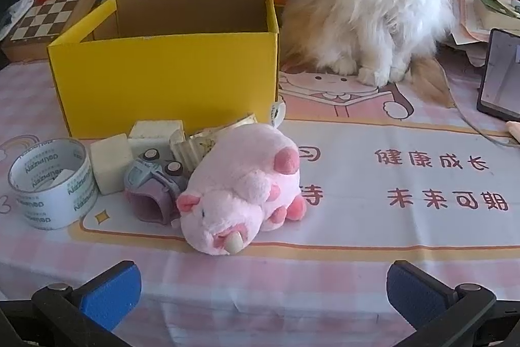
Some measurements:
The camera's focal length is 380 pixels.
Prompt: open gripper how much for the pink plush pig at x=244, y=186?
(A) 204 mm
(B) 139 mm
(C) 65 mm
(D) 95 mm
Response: D

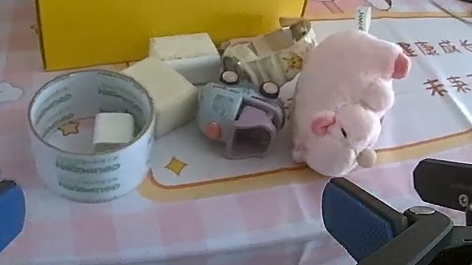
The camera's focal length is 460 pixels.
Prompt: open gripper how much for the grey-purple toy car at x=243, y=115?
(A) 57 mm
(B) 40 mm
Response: A

